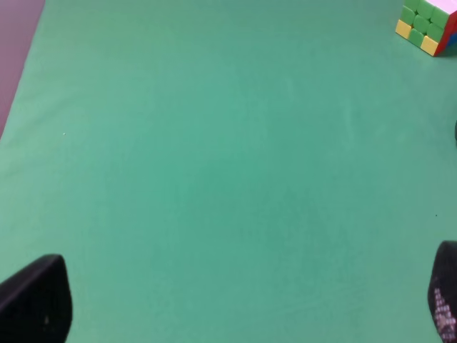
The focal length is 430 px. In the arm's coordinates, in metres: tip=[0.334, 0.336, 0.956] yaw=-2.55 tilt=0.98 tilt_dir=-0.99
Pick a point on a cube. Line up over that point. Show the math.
Cube: at (428, 26)
Going straight down, the gripper lands: below the image
Offset right in the image: about 0.204 m
Offset up in the image: about 0.330 m
Image right, in the arm's axes = (cos(yaw), sin(yaw)) = (cos(-2.55), sin(-2.55)) = (-0.830, -0.558)
Image up, in the arm's axes = (-sin(yaw), cos(yaw)) = (0.558, -0.830)
Move = offset right * image right + offset up * image up = 0.204 * (-0.830, -0.558) + 0.330 * (0.558, -0.830) = (0.015, -0.388) m
Target = tip + move = (0.334, 0.336) + (0.015, -0.388) = (0.349, -0.052) m
Length of the move = sqrt(0.015^2 + (-0.388)^2) = 0.388 m
Lined up to begin with (within 0.02 m)? 0.388 >= 0.02, so no
